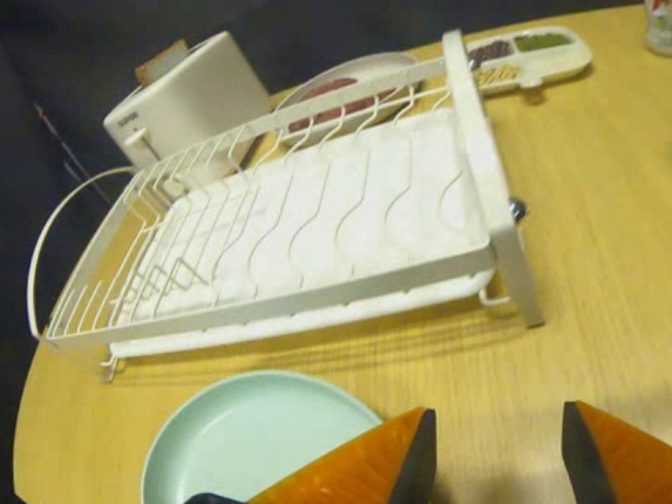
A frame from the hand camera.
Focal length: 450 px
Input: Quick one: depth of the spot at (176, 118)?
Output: Approximately 461 millimetres.
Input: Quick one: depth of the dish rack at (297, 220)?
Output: Approximately 390 millimetres.
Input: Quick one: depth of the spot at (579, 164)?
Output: Approximately 298 millimetres.
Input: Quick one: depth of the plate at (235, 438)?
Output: Approximately 261 millimetres.
